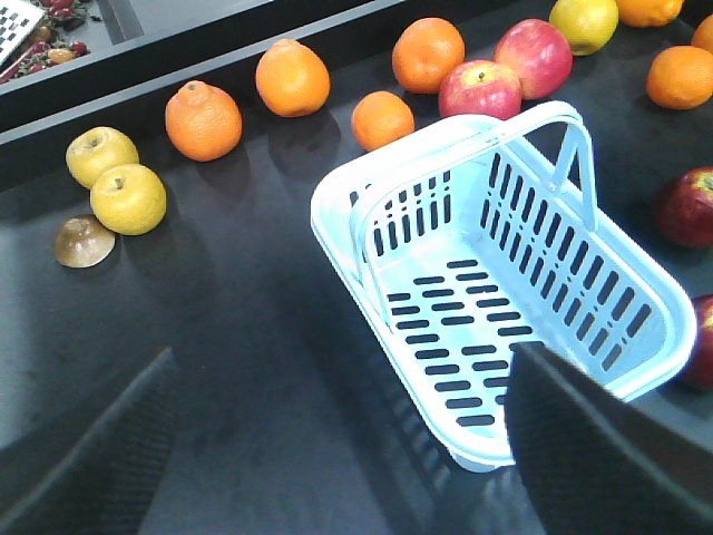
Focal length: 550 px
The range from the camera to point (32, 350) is 593 mm.
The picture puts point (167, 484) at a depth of 494 mm.
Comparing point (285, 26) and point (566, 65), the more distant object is point (285, 26).
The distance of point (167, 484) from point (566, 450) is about 477 mm.
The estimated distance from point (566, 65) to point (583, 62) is 103 mm.
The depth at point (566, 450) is 96 mm.
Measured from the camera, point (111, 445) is 91 mm away.
